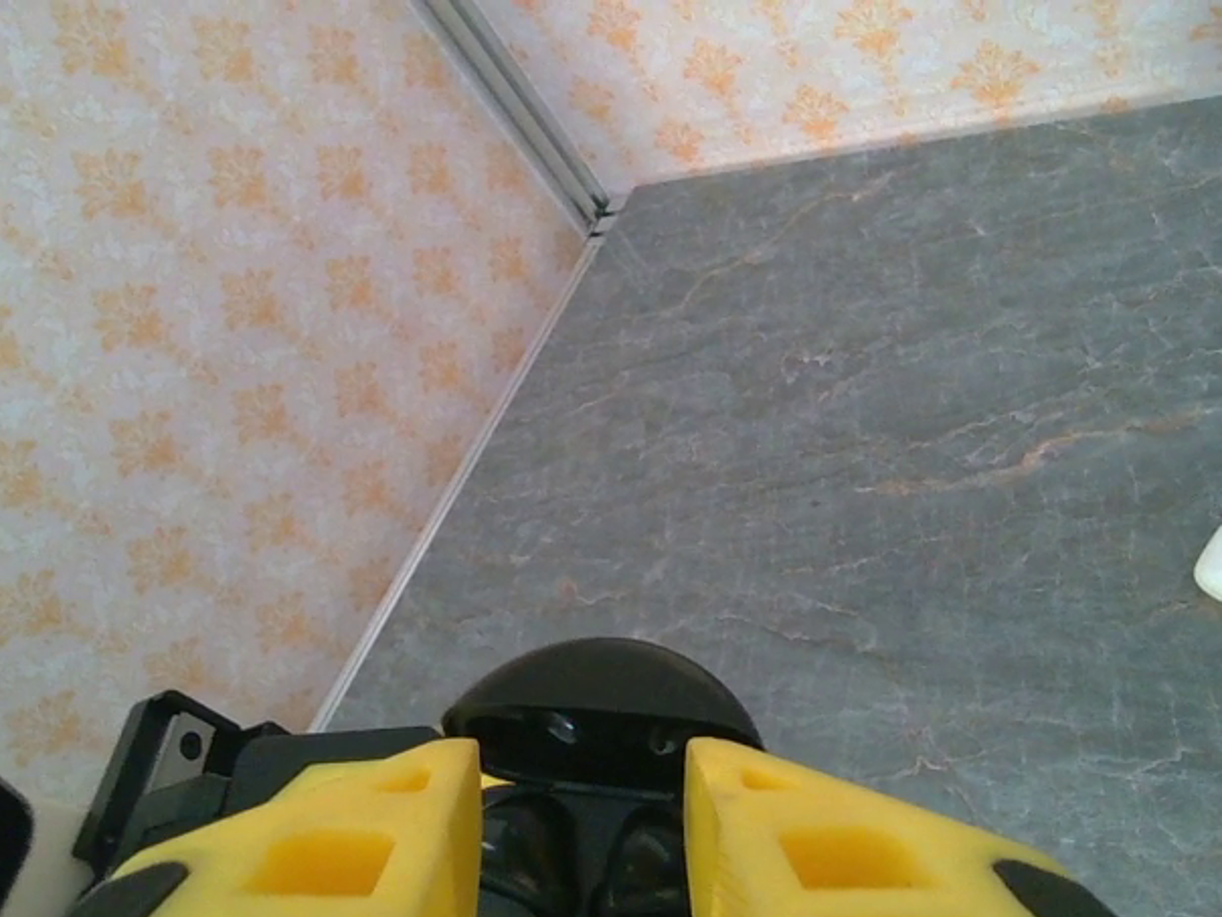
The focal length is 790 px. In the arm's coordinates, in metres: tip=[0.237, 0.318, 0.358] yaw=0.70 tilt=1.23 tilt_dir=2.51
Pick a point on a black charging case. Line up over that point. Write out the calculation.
Black charging case: pixel (605, 711)
Spot straight below the gripper: (660, 816)
Offset right in the picture ≈ -0.001 m
Offset up in the picture ≈ 0.010 m
Picture right, in the arm's axes = (cos(yaw), sin(yaw)) = (cos(0.70), sin(0.70)) = (0.765, 0.644)
Picture up, in the arm's axes = (-sin(yaw), cos(yaw)) = (-0.644, 0.765)
Move = offset right × picture right + offset up × picture up = -0.001 × (0.765, 0.644) + 0.010 × (-0.644, 0.765) = (-0.007, 0.007) m
Target = tip + move = (0.237, 0.318) + (-0.007, 0.007) = (0.230, 0.325) m
Length of the move = √((-0.007)² + 0.007²) = 0.010 m
Lined up before moving (within 0.02 m)? 0.010 < 0.02, so yes
